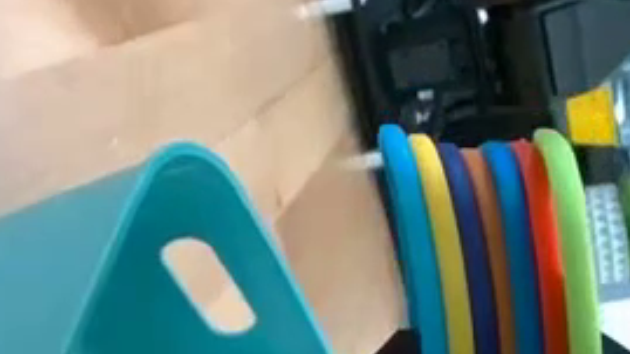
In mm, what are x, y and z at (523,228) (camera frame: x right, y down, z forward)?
(23, 6, 80)

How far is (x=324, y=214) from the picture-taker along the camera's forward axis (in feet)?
1.392

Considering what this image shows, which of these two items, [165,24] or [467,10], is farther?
[467,10]

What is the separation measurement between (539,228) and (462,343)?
0.59 inches

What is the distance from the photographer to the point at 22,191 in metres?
0.196

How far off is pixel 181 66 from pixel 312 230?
0.448 ft

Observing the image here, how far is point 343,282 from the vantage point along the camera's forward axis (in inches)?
17.04

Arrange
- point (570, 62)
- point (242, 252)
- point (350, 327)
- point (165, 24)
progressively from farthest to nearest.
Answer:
point (570, 62)
point (350, 327)
point (165, 24)
point (242, 252)

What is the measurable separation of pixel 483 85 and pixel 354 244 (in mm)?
149

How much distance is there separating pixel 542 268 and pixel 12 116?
0.156 m

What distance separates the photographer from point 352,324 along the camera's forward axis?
1.416ft

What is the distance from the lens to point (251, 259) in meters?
0.175

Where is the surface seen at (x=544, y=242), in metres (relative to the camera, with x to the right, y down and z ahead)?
(0.025, 0.007, 0.080)

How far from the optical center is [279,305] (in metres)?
0.184

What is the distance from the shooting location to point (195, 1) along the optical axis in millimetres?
316

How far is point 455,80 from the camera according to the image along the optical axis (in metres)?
0.522

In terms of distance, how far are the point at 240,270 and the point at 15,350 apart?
7.3 centimetres

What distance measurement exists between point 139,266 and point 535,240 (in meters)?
0.113

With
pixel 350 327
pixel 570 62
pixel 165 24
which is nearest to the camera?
pixel 165 24

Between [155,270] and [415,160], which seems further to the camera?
[155,270]

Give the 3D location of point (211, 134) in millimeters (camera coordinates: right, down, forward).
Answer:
(-39, -16, 308)

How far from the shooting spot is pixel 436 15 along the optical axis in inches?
20.42

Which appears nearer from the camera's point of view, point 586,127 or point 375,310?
point 375,310
